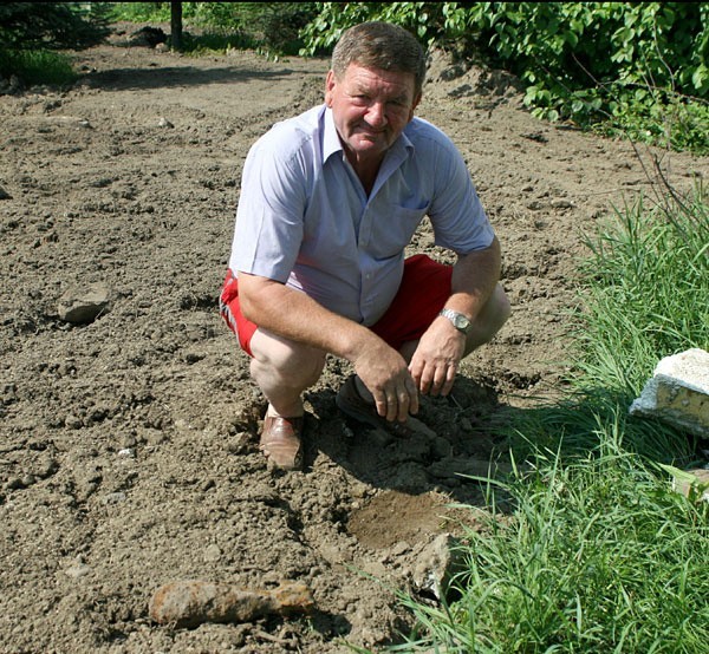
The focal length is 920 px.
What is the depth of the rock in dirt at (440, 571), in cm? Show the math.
Edge pixels: (452, 534), (419, 592)
True size ≈ 20.4 cm
Size in pixels = sqrt((452 - 419)^2 + (592 - 534)^2) = 67 px
Distance from the camera = focal length * true size / size in pixels = 920 * 20.4 / 67 = 280.1 cm
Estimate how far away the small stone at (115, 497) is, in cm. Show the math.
Edge pixels: (102, 501), (126, 496)
True size ≈ 8.5 cm
Size in pixels = sqrt((126 - 102)^2 + (501 - 496)^2) = 25 px
Distance from the camera = focal length * true size / size in pixels = 920 * 8.5 / 25 = 312.8 cm
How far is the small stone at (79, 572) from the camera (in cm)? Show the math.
Edge pixels: (65, 574), (89, 566)
True size ≈ 7.8 cm
Size in pixels = sqrt((89 - 65)^2 + (574 - 566)^2) = 25 px
Distance from the camera = focal length * true size / size in pixels = 920 * 7.8 / 25 = 287.0 cm
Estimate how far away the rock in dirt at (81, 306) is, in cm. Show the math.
Edge pixels: (58, 301), (112, 301)
True size ≈ 26.3 cm
Size in pixels = 112 - 58 = 54 px
Distance from the camera = focal length * true size / size in pixels = 920 * 26.3 / 54 = 448.1 cm
